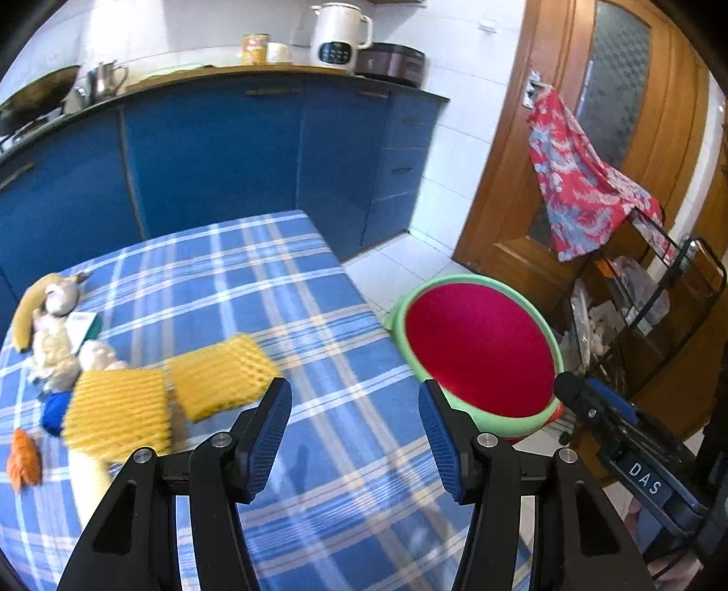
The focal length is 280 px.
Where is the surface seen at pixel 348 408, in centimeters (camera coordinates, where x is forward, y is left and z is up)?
(21.9, 1.3, -9.1)

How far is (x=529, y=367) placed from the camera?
378mm

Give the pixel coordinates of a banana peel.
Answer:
(26, 310)

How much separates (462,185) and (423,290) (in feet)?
3.553

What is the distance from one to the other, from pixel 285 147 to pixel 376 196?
540mm

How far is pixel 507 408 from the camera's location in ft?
1.345

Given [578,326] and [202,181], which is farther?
[578,326]

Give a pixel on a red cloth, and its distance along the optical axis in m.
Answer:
(581, 179), 0.694 m

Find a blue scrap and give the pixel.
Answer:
(53, 410)

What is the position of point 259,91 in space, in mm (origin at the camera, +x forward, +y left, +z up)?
(521, 247, 497)

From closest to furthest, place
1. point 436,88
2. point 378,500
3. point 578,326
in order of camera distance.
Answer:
point 378,500
point 578,326
point 436,88

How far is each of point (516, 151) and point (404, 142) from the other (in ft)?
1.590

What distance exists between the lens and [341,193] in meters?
0.989

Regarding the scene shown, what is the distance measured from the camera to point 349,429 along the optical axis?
0.671 ft

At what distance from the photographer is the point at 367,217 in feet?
3.927

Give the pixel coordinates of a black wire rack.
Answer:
(651, 310)

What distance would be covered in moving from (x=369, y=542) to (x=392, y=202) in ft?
4.260

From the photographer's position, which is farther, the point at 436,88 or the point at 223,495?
the point at 436,88

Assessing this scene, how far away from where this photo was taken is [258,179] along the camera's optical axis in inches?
27.11

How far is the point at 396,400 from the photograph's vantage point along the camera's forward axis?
0.231 meters

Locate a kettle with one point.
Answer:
(337,34)

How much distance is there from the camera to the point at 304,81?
1.937 feet

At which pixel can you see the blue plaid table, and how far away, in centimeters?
(282, 290), 30.5 centimeters
